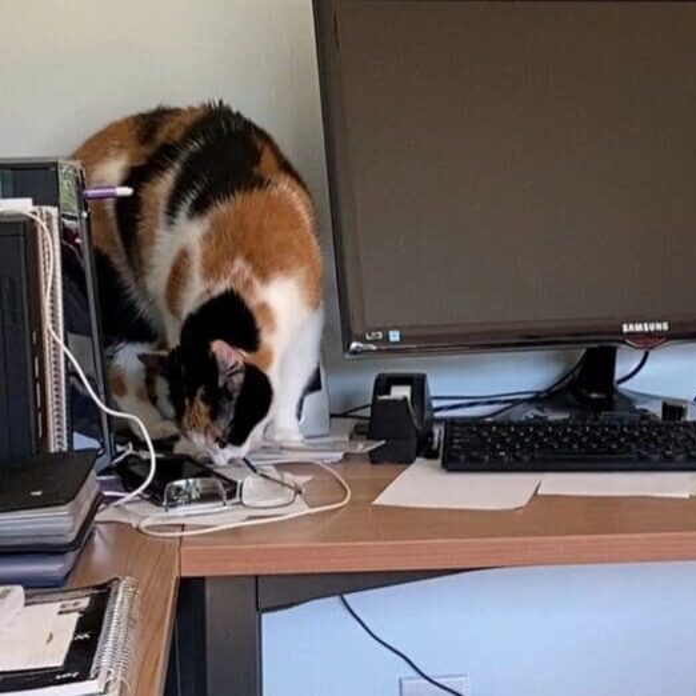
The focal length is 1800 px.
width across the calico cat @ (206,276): 0.24 m.
